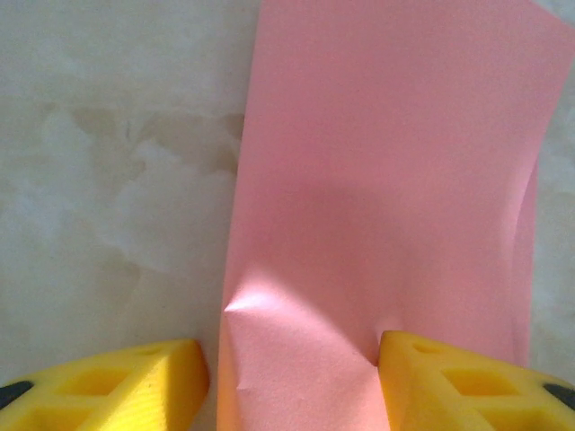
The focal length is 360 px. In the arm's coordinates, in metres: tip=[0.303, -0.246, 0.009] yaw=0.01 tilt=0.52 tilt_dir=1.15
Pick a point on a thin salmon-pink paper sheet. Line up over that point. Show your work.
Thin salmon-pink paper sheet: at (398, 116)
Going straight down, the gripper lands at: (284, 347)
Offset right in the picture ~ 0.031 m
Offset up in the picture ~ 0.064 m
Picture right, in the arm's axes = (cos(yaw), sin(yaw)) = (cos(0.01), sin(0.01)) = (1.000, 0.010)
Picture up, in the arm's axes = (-sin(yaw), cos(yaw)) = (-0.010, 1.000)
Move = offset right * picture right + offset up * picture up = 0.031 * (1.000, 0.010) + 0.064 * (-0.010, 1.000) = (0.030, 0.064) m
Target = tip + move = (0.303, -0.246) + (0.030, 0.064) = (0.333, -0.182) m
Distance to move = sqrt(0.030**2 + 0.064**2) = 0.071 m
Lined up already (within 0.02 m)? 0.071 >= 0.02, so no
